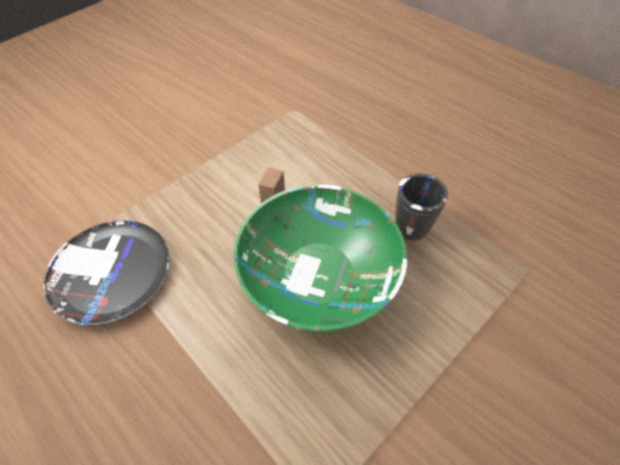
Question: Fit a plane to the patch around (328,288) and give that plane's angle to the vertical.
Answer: about 90°

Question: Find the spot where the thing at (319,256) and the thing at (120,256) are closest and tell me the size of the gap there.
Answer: about 0.08 metres

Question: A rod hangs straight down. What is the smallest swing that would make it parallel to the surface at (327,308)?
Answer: about 63°

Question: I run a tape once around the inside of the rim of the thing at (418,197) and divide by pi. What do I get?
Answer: about 0.05 metres

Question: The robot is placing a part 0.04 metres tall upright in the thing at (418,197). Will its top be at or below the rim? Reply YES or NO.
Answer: YES

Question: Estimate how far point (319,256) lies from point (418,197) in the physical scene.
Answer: about 0.13 metres

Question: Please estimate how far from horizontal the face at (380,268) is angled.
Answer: about 38°

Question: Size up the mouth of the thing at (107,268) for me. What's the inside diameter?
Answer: about 0.13 metres

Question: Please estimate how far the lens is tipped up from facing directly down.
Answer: about 36°

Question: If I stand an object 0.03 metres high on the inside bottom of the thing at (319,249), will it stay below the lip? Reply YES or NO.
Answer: YES

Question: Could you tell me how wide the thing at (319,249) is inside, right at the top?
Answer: about 0.17 metres

